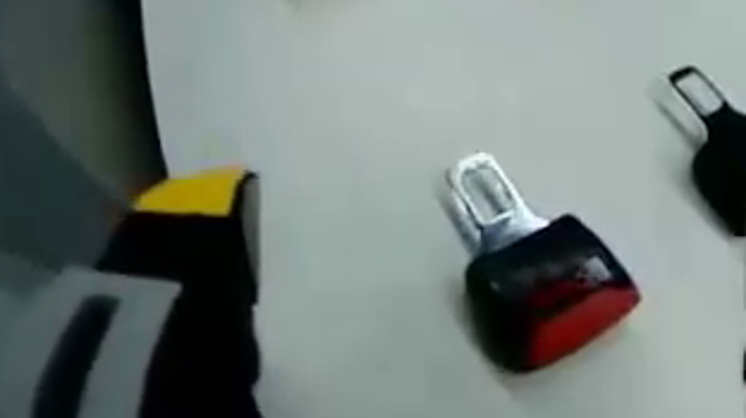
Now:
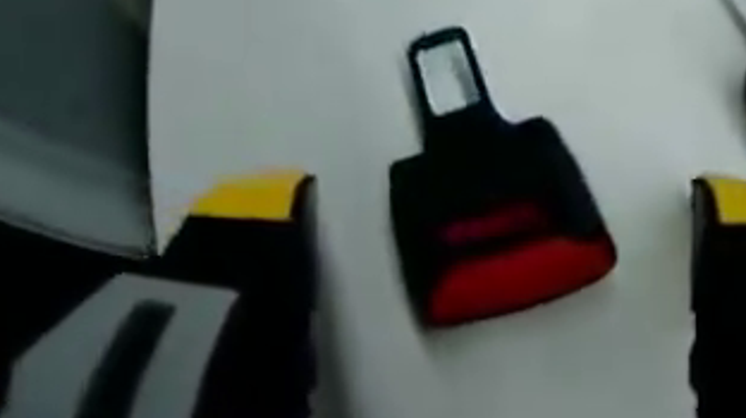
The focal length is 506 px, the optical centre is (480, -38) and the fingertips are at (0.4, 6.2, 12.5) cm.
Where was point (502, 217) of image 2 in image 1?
[565, 281]
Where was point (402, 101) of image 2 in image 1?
[448, 222]
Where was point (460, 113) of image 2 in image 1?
[501, 221]
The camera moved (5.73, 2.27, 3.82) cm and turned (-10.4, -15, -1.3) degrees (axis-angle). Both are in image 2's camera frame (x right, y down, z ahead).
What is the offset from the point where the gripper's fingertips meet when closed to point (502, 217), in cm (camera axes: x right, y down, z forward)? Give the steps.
Same point in image 1: (565, 281)
Lens distortion: large, but it mostly cancels out here
Corrected for the turn = (565, 281) rotated by (10.4, 15, 1.3) degrees = (689, 186)
Shift in x = 689 - 502 = 187 px
Pixels from centre = 689 - 480 = 209 px
Depth = (focal length · move right - pixels from centre · move ahead) / shift = (506 · 5.73 - 209 · 3.82) / 187 = (2899.38 - 798.38) / 187 = 2101 / 187 = 11.2 cm
Right of the camera ≈ 0.6 cm
Down from the camera ≈ 6.2 cm
Offset = (right, down, depth) - fingertips = (0.6, 6.2, 11.2) - (0.4, 6.2, 12.5) = (0.2, 0.0, -1.3) cm
Would the fingertips close on that exact spot? yes
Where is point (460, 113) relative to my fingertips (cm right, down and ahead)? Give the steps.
Same point in image 1: (501, 221)
Lens distortion: large, but it mostly cancels out here
Corrected for the turn = (501, 221) rotated by (10.4, 15, 1.3) degrees = (627, 124)
Shift in x = 627 - 460 = 167 px
Pixels from centre = 627 - 480 = 147 px
Depth = (focal length · move right - pixels from centre · move ahead) / shift = (506 · 5.73 - 147 · 3.82) / 167 = (2899.38 - 561.54) / 167 = 2337.84 / 167 = 14.0 cm
Right of the camera = (x - centre x) · depth / focal length = (460 - 480) · 14.0 / 506 = -0.6 cm
Down from the camera = (y - centre y) · depth / focal length = (113 - (-38)) · 14.0 / 506 = 4.2 cm
Offset = (right, down, depth) - fingertips = (-0.6, 4.2, 14.0) - (0.4, 6.2, 12.5) = (-1.0, -2.0, 1.5) cm
Would the fingertips close on that exact spot? no
